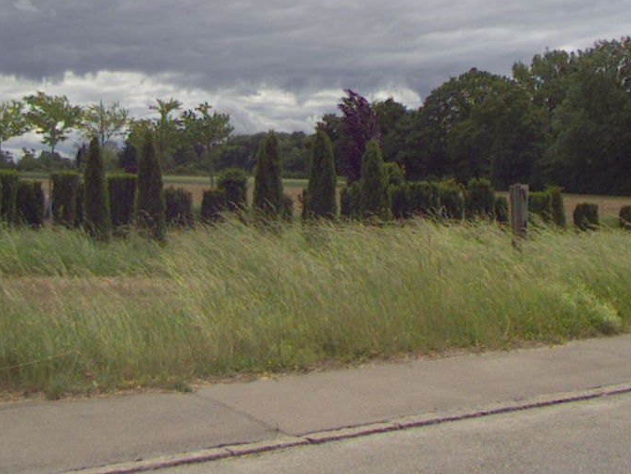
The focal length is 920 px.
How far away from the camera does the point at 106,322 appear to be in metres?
7.21

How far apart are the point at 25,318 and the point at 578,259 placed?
7273mm

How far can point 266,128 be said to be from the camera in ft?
65.0

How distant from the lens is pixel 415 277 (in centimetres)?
979

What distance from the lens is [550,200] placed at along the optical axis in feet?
87.0

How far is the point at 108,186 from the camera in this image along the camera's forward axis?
20.7 metres

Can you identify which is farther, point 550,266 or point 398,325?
point 550,266

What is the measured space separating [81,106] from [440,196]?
10.5m

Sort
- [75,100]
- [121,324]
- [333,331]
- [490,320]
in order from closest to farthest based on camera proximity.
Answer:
[121,324] < [333,331] < [490,320] < [75,100]

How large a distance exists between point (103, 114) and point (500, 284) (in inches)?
746

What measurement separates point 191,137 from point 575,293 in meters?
19.4

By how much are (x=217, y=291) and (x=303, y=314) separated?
85cm

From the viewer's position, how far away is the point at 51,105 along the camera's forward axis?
86.1ft

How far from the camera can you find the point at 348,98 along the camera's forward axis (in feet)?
92.0

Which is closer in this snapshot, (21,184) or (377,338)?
(377,338)

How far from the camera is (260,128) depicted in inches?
781

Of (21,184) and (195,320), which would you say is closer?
(195,320)

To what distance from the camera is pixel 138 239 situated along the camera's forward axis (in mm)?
17392

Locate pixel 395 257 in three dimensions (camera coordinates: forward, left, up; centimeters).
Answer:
(964, -80, -19)

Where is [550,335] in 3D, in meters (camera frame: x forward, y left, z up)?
(9.41, -2.26, -0.91)

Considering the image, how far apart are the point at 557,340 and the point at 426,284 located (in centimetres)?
132

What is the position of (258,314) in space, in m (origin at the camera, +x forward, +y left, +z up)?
(8.13, 0.52, -0.65)

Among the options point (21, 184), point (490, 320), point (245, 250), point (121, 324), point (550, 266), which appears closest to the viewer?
point (121, 324)
